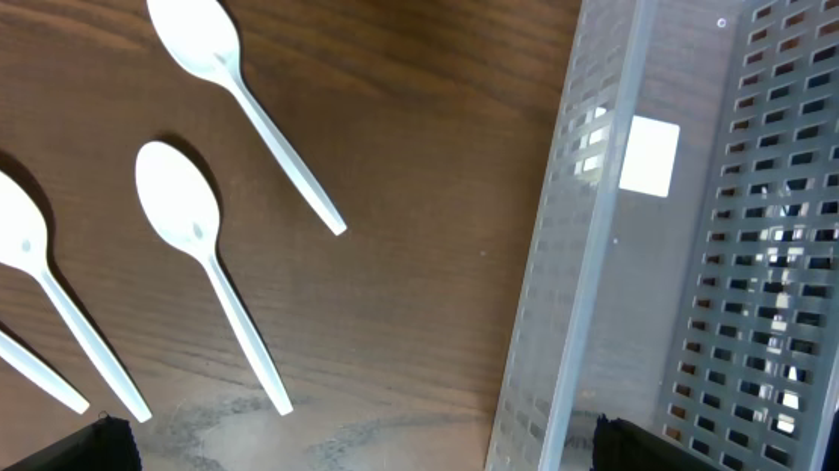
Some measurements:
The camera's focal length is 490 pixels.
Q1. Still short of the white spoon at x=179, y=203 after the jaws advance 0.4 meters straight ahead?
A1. No.

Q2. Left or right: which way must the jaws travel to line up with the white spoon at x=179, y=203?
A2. left

